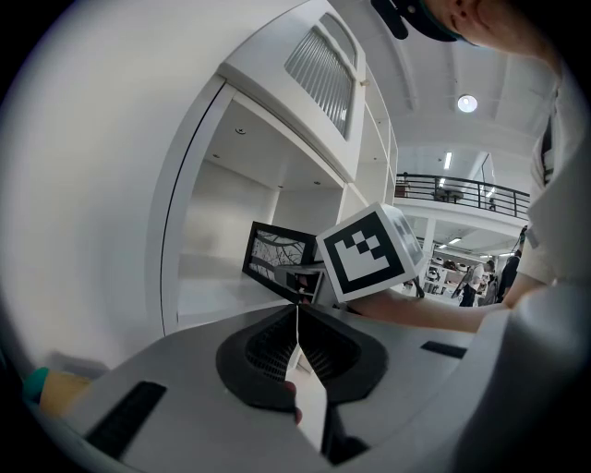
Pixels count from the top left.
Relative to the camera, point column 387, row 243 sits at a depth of 3.6 inches.
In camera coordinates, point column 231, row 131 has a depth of 6.3 inches.
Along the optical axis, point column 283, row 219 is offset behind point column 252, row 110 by 11.2 inches.
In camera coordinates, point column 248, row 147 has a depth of 7.9 inches.
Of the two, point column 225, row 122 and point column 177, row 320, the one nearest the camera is point column 177, row 320.
